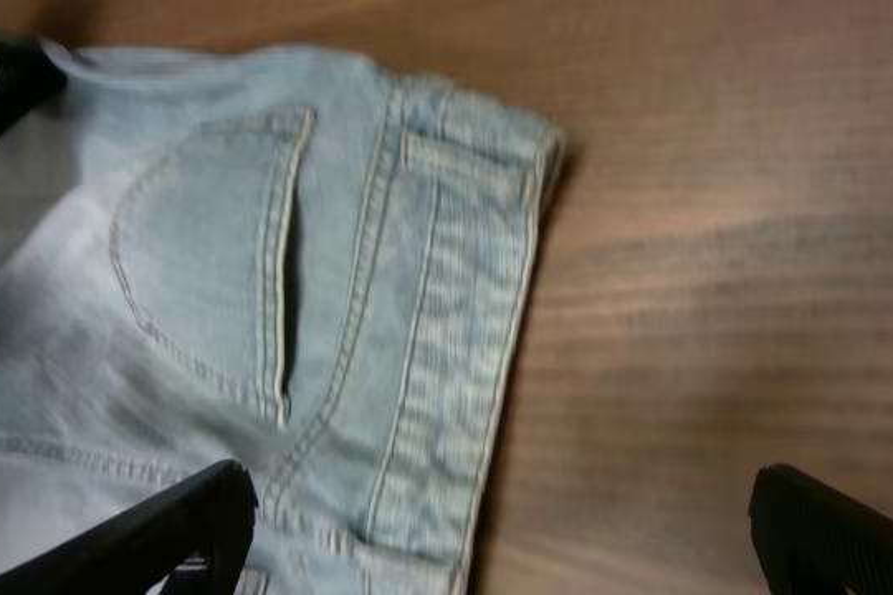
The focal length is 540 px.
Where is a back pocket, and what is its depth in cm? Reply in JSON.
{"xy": [199, 232], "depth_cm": 27.3}
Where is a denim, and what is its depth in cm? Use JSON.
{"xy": [258, 212], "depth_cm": 25.5}
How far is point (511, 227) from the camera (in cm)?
20.1
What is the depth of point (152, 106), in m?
0.291
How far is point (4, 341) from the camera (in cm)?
34.2
